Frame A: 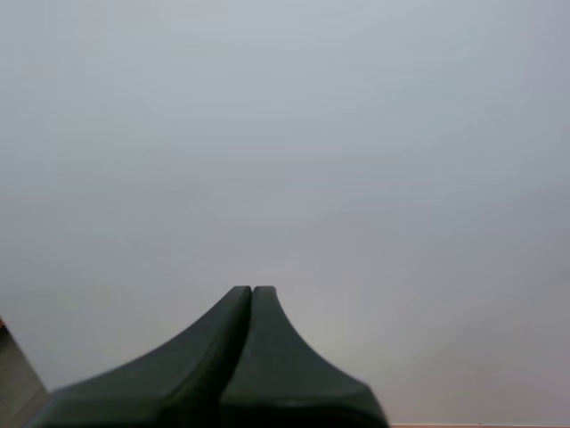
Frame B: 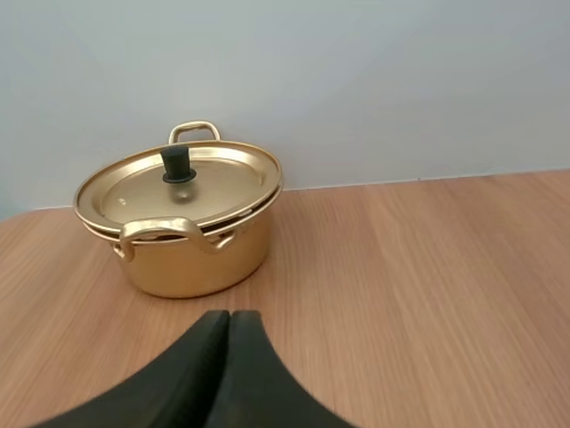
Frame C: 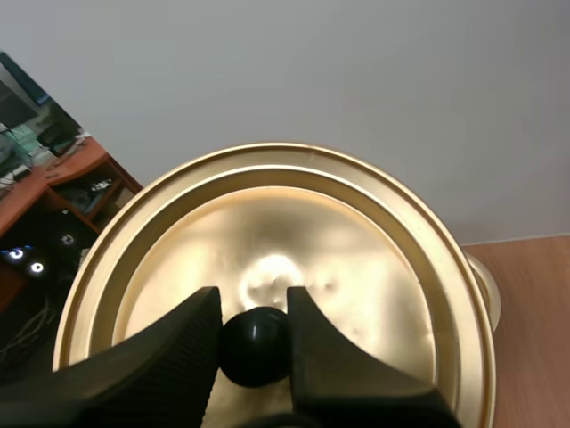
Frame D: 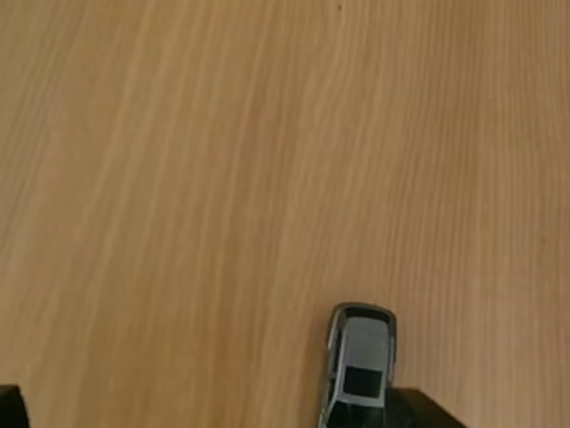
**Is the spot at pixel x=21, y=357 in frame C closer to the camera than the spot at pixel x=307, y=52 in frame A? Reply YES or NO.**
NO.

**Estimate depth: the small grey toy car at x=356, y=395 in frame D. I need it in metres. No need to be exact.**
Around 0.23 metres.

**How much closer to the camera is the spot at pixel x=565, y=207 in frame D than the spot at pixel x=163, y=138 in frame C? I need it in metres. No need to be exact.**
0.16 metres.

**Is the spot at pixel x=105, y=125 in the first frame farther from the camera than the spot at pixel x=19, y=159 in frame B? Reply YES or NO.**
NO.

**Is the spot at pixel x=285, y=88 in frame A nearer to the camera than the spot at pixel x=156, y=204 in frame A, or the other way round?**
The spot at pixel x=285, y=88 in frame A.

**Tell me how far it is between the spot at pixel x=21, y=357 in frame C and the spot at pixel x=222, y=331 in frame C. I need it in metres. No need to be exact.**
Around 2.68 metres.

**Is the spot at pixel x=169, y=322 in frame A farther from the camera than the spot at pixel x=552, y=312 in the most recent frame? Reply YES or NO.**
YES.

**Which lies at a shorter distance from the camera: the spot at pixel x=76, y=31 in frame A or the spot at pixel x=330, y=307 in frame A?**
The spot at pixel x=76, y=31 in frame A.

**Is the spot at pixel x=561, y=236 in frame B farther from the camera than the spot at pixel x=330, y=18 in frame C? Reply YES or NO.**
YES.

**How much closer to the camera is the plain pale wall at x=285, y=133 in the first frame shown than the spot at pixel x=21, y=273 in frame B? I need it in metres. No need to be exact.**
0.10 metres.

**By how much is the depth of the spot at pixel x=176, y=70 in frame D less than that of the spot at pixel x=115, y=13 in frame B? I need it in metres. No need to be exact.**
0.12 metres.

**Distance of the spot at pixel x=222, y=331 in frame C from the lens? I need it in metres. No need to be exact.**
Around 0.12 metres.

